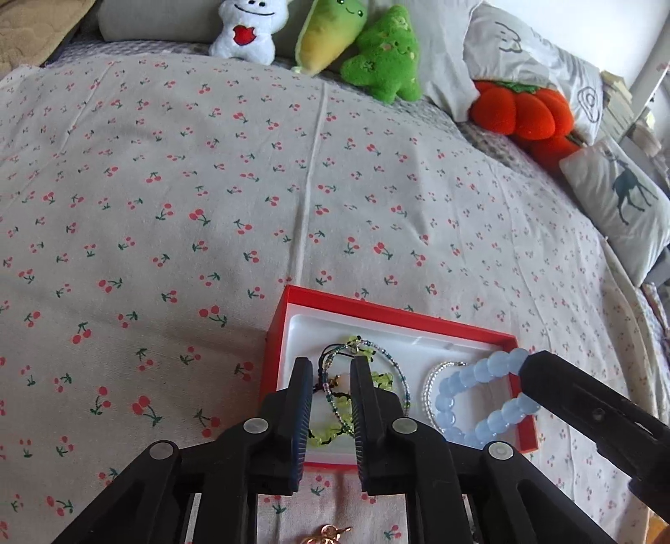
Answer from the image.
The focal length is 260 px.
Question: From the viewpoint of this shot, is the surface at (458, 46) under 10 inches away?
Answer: No.

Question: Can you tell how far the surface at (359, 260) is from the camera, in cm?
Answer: 25.5 centimeters.

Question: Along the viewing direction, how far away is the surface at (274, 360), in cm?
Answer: 14.7 centimeters.

